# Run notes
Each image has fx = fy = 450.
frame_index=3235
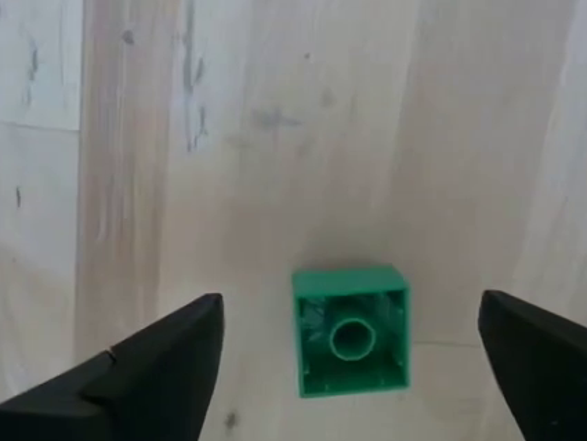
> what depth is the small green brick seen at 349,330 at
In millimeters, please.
125 mm or so.
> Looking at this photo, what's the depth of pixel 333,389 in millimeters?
Roughly 120 mm from the viewpoint.
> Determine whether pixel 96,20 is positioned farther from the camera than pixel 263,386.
No
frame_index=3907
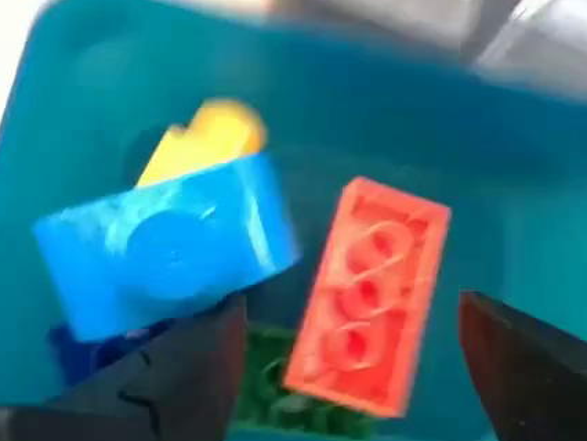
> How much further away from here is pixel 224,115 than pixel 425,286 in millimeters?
Just about 22 mm.
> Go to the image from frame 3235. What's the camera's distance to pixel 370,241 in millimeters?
Around 136 mm.
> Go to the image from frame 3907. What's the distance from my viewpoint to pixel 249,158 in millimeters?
Approximately 112 mm.
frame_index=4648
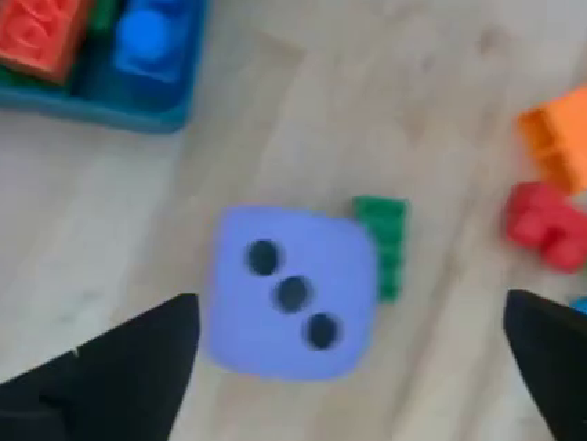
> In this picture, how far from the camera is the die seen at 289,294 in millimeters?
Roughly 203 mm.
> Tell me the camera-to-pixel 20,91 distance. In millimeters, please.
Somewhere near 209 mm.
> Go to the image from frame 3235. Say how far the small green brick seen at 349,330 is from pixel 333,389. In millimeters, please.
~16 mm
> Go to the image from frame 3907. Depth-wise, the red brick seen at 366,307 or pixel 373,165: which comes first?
That would be the red brick seen at 366,307.
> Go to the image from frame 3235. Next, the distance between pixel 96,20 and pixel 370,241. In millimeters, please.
The distance is about 99 mm.
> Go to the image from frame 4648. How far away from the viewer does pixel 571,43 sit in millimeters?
Approximately 321 mm.
